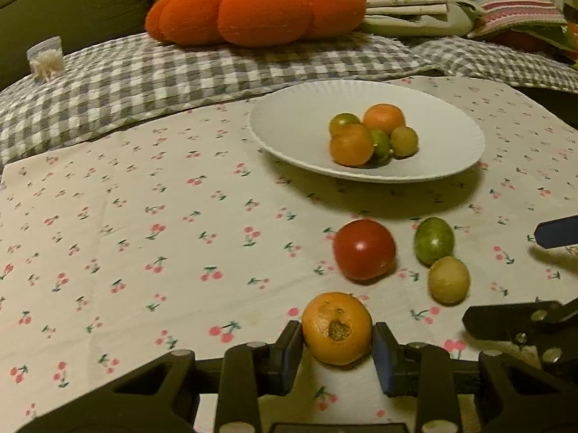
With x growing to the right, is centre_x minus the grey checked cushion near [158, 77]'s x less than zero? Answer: no
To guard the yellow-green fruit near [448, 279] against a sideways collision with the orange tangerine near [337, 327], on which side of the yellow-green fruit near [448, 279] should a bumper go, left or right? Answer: left
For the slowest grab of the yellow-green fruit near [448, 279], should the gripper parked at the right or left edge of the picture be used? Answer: left
